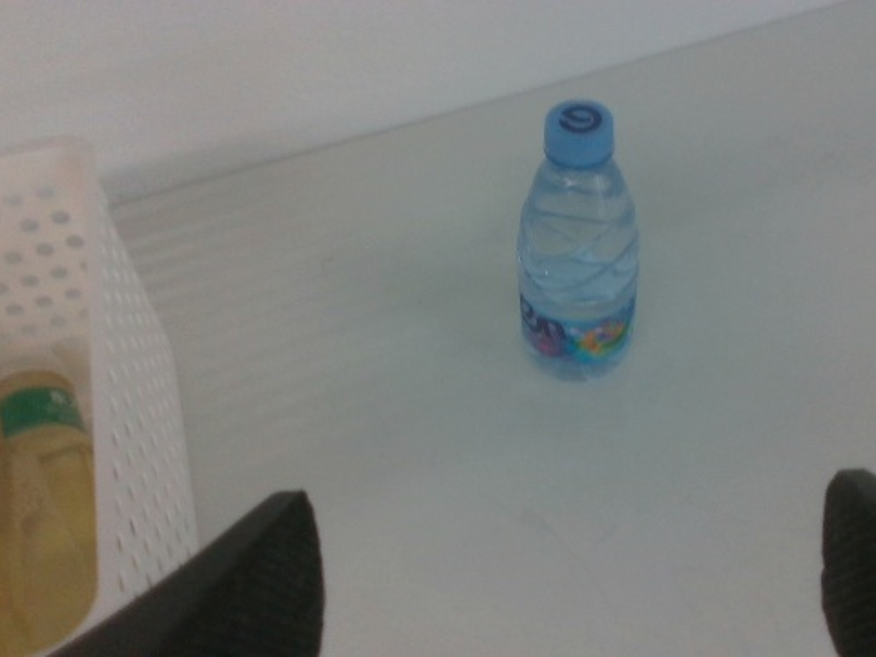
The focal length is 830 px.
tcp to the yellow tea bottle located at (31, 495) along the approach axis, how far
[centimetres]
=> 20.9 cm
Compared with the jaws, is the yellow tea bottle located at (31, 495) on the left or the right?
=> left
